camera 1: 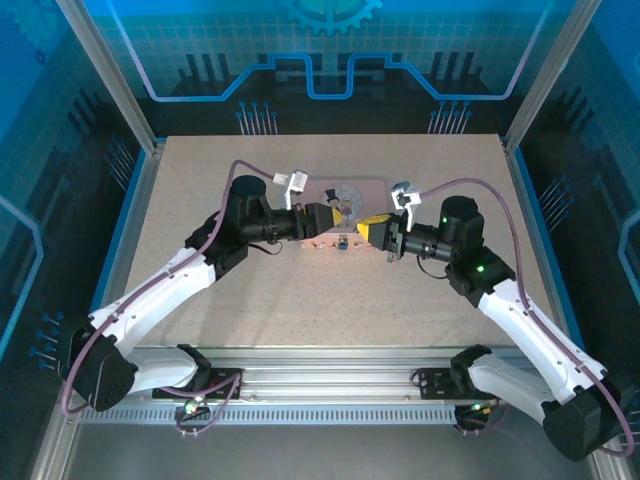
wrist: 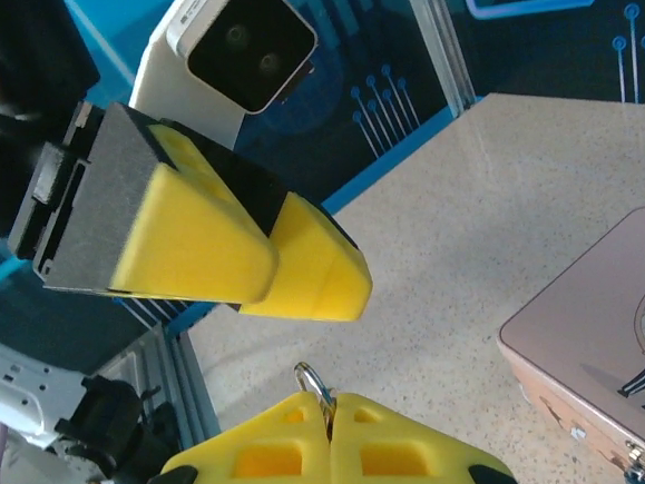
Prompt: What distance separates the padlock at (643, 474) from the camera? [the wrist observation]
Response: Approx. 0.251 m

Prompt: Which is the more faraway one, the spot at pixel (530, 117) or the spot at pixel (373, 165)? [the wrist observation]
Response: The spot at pixel (373, 165)

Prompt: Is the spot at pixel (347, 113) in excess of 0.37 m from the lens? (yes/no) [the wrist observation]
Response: Yes

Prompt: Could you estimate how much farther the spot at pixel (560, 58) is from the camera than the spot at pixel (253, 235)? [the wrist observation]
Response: Approx. 0.541 m

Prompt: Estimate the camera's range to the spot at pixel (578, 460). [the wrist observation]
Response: Approx. 0.321 m

